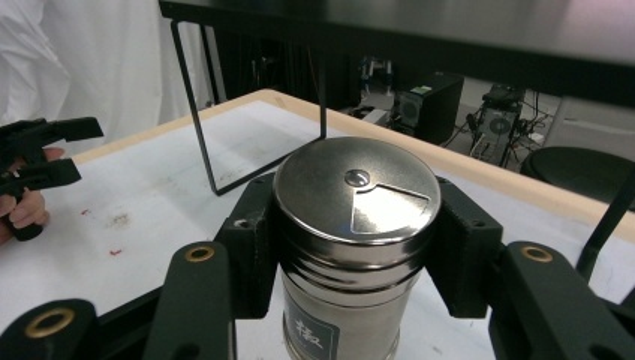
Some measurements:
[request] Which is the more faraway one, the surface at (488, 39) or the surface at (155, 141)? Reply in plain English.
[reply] Comparing the surface at (155, 141) and the surface at (488, 39), the more distant object is the surface at (155, 141).
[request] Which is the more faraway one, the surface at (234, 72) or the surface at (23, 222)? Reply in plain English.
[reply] Comparing the surface at (23, 222) and the surface at (234, 72), the more distant object is the surface at (234, 72).
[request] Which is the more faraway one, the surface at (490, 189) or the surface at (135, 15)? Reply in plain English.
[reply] Comparing the surface at (135, 15) and the surface at (490, 189), the more distant object is the surface at (135, 15).
